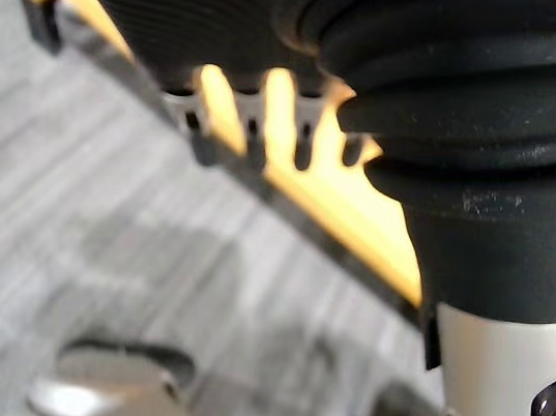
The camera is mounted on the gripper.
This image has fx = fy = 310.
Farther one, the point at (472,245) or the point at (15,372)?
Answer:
The point at (15,372)
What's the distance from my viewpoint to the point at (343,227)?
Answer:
0.488 metres
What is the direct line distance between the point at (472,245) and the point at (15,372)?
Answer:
0.563 metres
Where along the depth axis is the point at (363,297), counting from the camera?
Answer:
0.689 metres
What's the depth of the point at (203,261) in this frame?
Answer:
0.561 metres
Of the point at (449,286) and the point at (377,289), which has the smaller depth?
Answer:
The point at (449,286)
